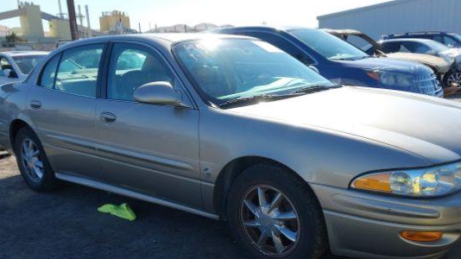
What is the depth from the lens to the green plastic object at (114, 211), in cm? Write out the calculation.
Edges: (98, 207), (136, 218)
Actual span across the view ~ 36.9 cm
Apparent span = sqrt((136 - 98)**2 + (218 - 207)**2) = 40 px
Focal length ~ 440 px
Depth = focal length * actual span / apparent span = 440 * 36.9 / 40 = 405.9 cm
